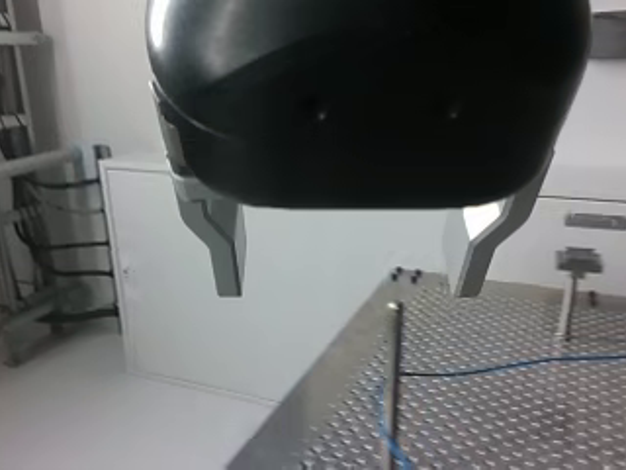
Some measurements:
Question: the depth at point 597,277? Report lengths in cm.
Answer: 127.3 cm.

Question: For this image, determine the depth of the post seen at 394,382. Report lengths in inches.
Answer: 17.7 in.

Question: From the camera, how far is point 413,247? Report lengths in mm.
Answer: 1415 mm.

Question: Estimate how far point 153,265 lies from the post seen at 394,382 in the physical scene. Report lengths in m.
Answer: 1.404 m.

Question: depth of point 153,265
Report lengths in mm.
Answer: 1748 mm.

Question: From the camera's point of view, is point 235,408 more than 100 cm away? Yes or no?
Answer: Yes.

